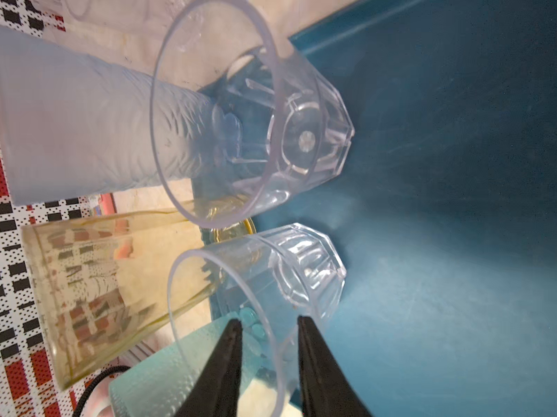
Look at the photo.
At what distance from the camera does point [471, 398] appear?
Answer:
Roughly 13.7 cm.
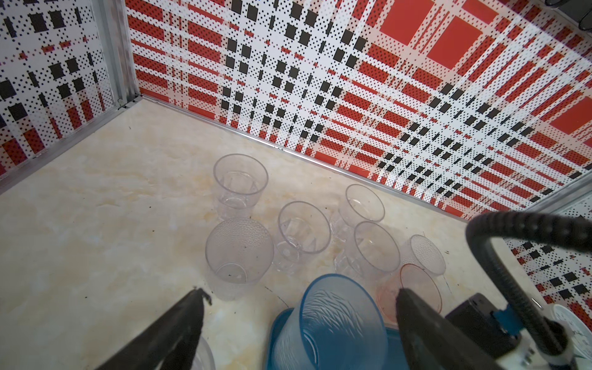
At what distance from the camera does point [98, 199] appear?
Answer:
Roughly 31.1 cm.
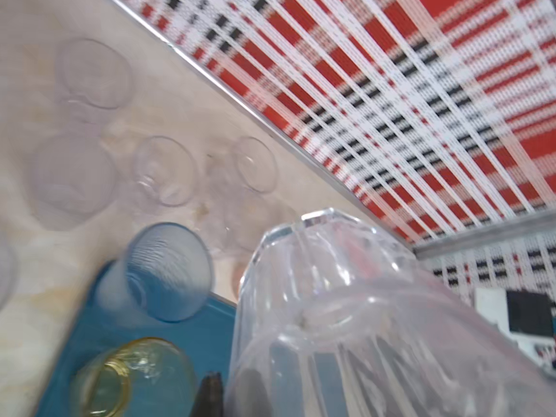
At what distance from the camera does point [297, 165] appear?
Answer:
Roughly 67.5 cm.
